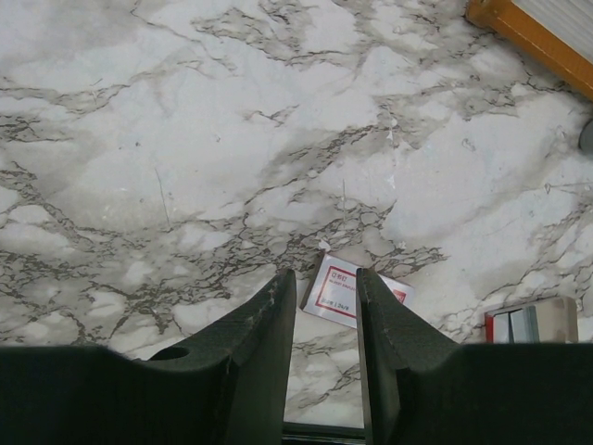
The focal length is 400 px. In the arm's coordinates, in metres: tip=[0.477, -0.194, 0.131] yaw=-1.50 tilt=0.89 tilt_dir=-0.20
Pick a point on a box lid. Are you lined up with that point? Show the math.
Box lid: pixel (335, 289)
Where the gripper would land if lowered straight down: (280, 253)
Error right in the image ≈ 0.034 m
Error up in the image ≈ -0.023 m
Image right, in the arm's axes = (cos(yaw), sin(yaw)) = (cos(-1.50), sin(-1.50)) = (0.071, -0.997)
Image up, in the arm's axes = (-sin(yaw), cos(yaw)) = (0.997, 0.071)
Move = error right × image right + error up × image up = 0.034 × (0.071, -0.997) + (-0.023) × (0.997, 0.071) = (-0.021, -0.036) m
Target = tip + move = (0.477, -0.194) + (-0.021, -0.036) = (0.456, -0.230) m
Length of the move = √((-0.021)² + (-0.036)²) = 0.042 m
Lined up (within 0.02 m)? 0.042 ≥ 0.02, so no
